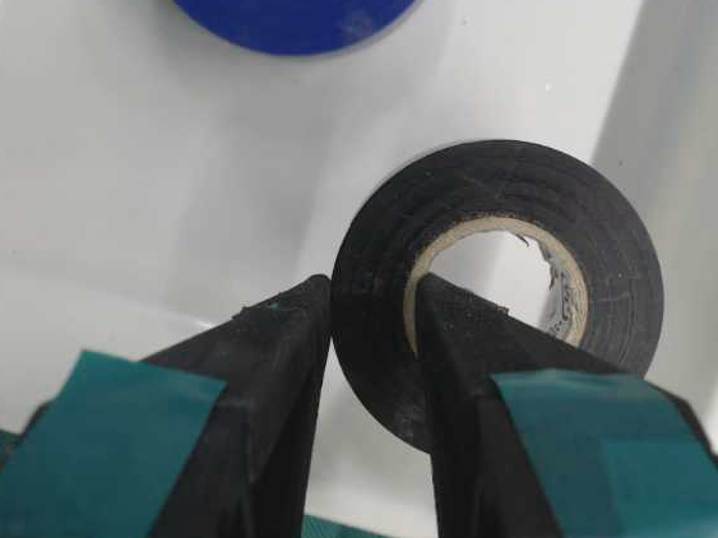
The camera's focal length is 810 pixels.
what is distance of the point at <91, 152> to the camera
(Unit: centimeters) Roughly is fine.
21 cm

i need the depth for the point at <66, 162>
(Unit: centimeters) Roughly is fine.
21 cm

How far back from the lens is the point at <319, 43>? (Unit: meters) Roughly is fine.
0.18 m

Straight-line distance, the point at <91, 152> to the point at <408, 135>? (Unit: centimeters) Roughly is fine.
8 cm

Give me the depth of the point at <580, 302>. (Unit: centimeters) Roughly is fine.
14 cm

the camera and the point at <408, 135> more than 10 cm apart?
yes

